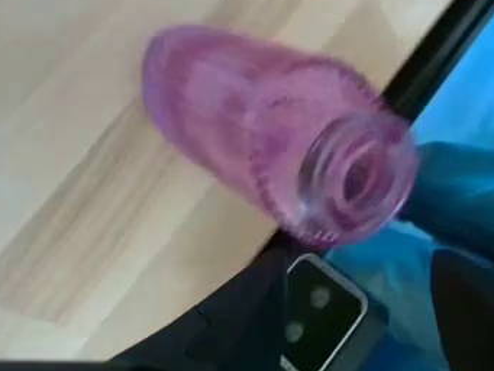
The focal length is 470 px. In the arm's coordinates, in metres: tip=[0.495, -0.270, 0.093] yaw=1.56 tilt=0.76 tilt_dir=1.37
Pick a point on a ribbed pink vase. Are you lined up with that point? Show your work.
Ribbed pink vase: at (267, 109)
Going straight down, the gripper lands at: (179, 160)
Error right in the image ≈ -0.001 m
Error up in the image ≈ 0.032 m
Image right, in the arm's axes = (cos(yaw), sin(yaw)) = (cos(1.56), sin(1.56)) = (0.011, 1.000)
Image up, in the arm's axes = (-sin(yaw), cos(yaw)) = (-1.000, 0.011)
Move = error right * image right + error up * image up = -0.001 * (0.011, 1.000) + 0.032 * (-1.000, 0.011) = (-0.032, -0.001) m
Goal = tip + move = (0.495, -0.270) + (-0.032, -0.001) = (0.463, -0.271) m
Length of the move = sqrt((-0.032)^2 + (-0.001)^2) = 0.032 m
Lined up (within 0.02 m)? 0.032 >= 0.02, so no
